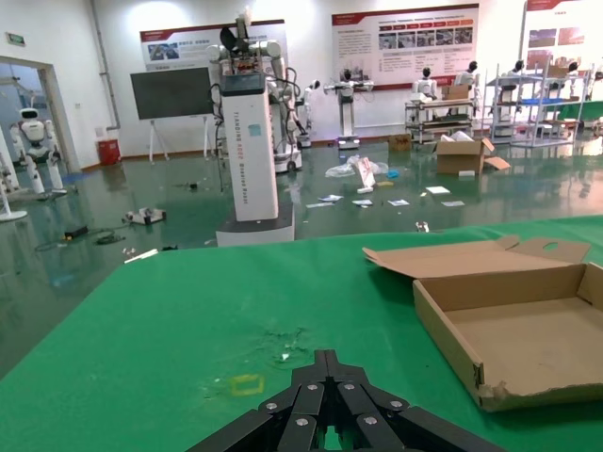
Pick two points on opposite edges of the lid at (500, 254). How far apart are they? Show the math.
True size: about 31.5 cm
Endpoints: (377, 264), (588, 247)
Size in the image = sqrt((588 - 377)^2 + (264 - 247)^2) = 212 px
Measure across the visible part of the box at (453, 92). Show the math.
True size: about 37.0 cm
Endpoints: (442, 93), (468, 91)
Size in the image = sqrt((468 - 442)^2 + (93 - 91)^2) = 26 px
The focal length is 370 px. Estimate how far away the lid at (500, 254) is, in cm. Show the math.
Distance = focal length * true size / size in the image = 370 * 31.5 / 212 = 55.0 cm
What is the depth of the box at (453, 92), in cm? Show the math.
Distance = focal length * true size / size in the image = 370 * 37.0 / 26 = 526.5 cm
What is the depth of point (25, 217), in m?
3.914
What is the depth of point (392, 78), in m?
6.058
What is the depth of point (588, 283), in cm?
48.2
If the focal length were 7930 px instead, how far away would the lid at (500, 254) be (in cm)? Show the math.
Distance = focal length * true size / size in the image = 7930 * 31.5 / 212 = 1178.3 cm
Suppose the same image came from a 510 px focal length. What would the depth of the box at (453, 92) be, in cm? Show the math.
Distance = focal length * true size / size in the image = 510 * 37.0 / 26 = 725.8 cm
